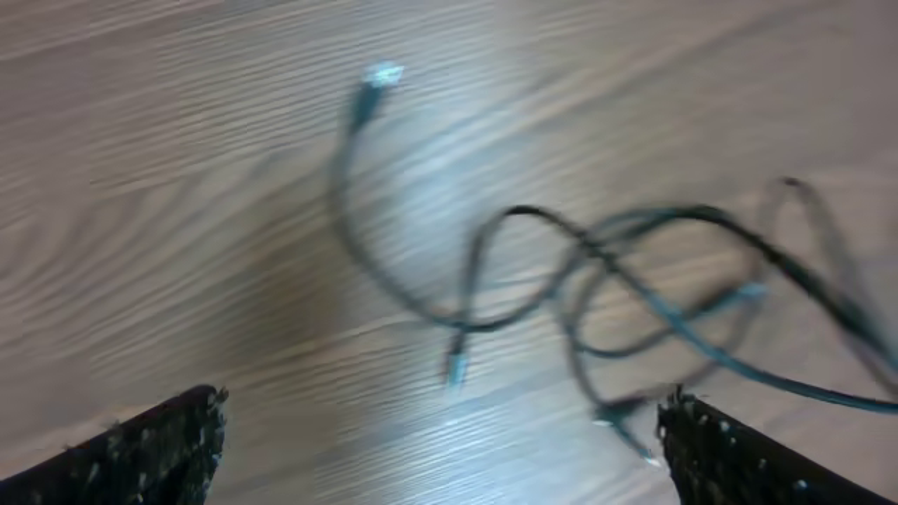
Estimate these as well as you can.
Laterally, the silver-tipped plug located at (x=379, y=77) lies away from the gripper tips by 4.4 cm left.
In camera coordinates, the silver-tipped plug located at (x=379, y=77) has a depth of 28.3 cm.
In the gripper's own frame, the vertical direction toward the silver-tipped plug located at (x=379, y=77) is up.
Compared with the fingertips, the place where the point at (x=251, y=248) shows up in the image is higher.
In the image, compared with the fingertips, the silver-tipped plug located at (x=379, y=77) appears higher.
